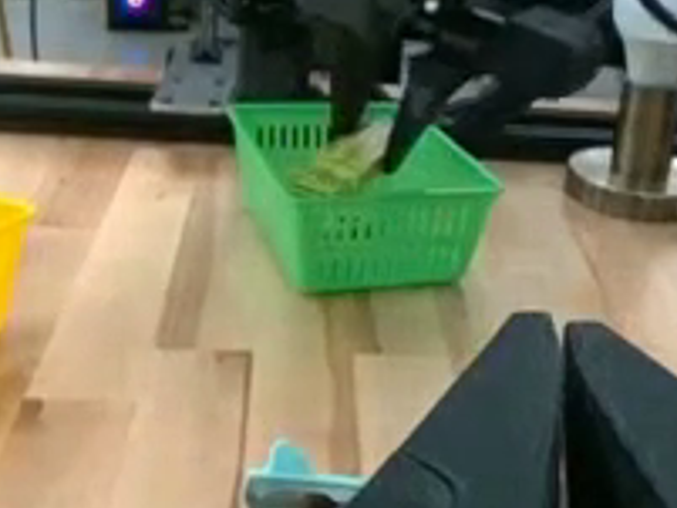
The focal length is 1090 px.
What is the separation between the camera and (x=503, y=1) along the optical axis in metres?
0.50

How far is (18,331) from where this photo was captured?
20.04 inches

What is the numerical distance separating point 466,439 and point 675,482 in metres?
0.01

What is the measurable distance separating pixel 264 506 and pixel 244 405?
0.284 feet

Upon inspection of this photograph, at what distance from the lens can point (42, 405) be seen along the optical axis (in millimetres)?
456

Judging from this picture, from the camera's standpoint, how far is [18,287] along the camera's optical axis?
1.806 feet

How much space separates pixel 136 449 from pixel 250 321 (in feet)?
0.37

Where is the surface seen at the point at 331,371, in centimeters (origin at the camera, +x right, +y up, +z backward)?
(-0.2, -5.2, -49.4)

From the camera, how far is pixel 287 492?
0.39m

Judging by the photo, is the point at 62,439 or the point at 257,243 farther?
the point at 257,243

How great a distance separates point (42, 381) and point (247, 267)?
0.469ft

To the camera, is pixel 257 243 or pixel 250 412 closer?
pixel 250 412

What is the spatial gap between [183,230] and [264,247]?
4.8 cm

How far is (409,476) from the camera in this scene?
7.3cm

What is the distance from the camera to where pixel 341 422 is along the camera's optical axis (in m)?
0.46

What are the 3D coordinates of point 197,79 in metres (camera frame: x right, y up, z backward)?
(-0.102, 0.130, -0.814)

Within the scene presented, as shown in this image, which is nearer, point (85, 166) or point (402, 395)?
point (402, 395)

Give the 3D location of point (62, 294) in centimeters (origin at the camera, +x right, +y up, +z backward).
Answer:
(-13.1, -1.8, -54.6)

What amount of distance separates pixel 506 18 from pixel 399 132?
82 millimetres

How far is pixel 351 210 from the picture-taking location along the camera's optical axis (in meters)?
0.54

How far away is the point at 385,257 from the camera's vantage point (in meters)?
0.56
